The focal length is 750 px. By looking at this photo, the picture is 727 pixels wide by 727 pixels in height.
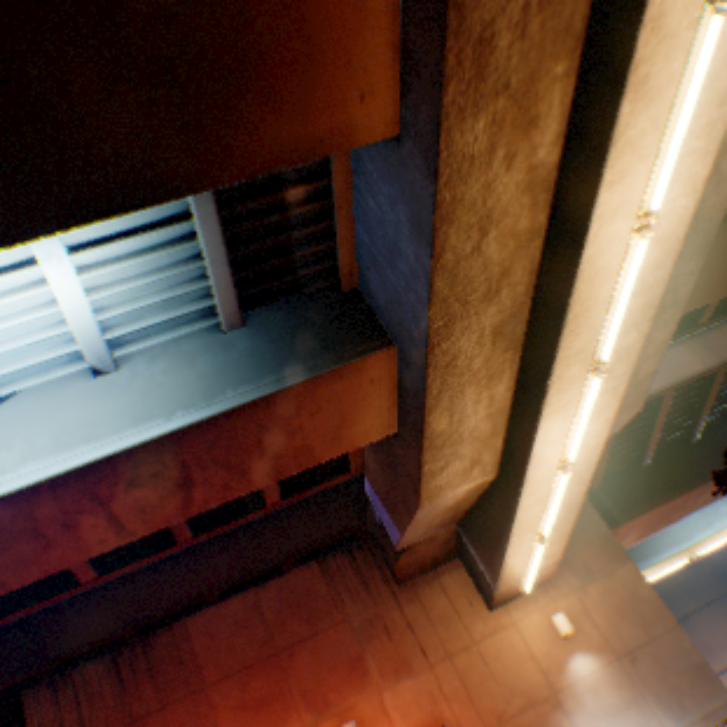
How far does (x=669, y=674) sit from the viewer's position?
14725mm

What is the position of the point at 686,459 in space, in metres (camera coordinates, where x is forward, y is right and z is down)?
(21.66, 9.36, 2.72)

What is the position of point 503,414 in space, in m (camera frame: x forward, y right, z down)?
(11.04, 2.07, 0.73)

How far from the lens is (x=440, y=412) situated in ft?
33.4

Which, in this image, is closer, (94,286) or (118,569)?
(94,286)

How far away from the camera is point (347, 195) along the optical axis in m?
9.45

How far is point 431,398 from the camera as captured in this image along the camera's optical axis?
387 inches

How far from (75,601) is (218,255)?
10.2m

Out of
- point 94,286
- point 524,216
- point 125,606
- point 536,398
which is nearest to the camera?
point 524,216

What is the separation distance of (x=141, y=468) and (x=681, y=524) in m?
22.1

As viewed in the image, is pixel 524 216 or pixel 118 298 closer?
pixel 524 216

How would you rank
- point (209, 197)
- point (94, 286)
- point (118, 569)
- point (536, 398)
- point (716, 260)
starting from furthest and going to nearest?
point (118, 569) → point (716, 260) → point (536, 398) → point (94, 286) → point (209, 197)

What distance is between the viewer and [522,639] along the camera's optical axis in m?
15.2

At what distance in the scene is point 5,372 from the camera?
31.3 ft

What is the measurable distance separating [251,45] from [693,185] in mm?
4791

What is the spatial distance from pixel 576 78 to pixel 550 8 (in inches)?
34.3

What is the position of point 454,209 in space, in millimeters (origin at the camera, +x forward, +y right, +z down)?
(7401, 916, -1562)

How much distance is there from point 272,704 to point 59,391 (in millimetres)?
8113

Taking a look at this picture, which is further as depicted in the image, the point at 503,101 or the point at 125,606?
the point at 125,606

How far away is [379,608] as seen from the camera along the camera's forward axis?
1571cm

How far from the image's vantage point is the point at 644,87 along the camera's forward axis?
20.9ft

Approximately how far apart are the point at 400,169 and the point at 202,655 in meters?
11.4

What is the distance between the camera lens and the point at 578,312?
862 centimetres
